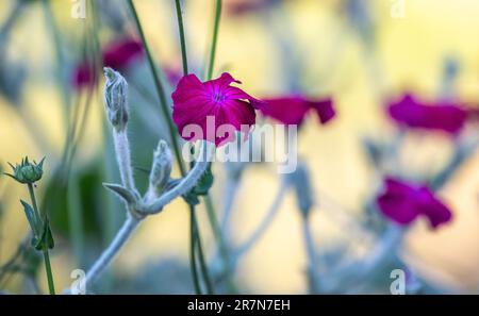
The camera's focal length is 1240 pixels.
### How about the magenta flower at (212, 109), does it exceed 60 millimeters across?
no

### What's the overall length of the flower bud at (116, 99)?
21 millimeters

### Tell me how wide the flower bud at (116, 99) is.
7 millimeters

